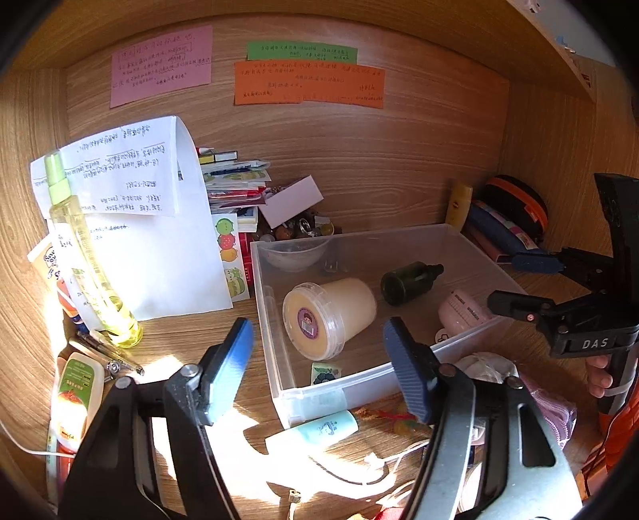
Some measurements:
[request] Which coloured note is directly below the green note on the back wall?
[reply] The orange note is directly below the green one.
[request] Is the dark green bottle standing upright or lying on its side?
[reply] lying on its side
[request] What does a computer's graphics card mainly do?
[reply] It processes and renders images for display on a screen.
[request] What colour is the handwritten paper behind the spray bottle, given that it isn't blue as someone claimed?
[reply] White
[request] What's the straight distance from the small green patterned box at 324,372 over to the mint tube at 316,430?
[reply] Around 5.3 centimeters
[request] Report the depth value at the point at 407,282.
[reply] Around 26.2 centimeters
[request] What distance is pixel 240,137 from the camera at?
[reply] Around 28.0 centimeters
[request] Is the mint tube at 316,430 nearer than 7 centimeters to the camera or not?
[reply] No
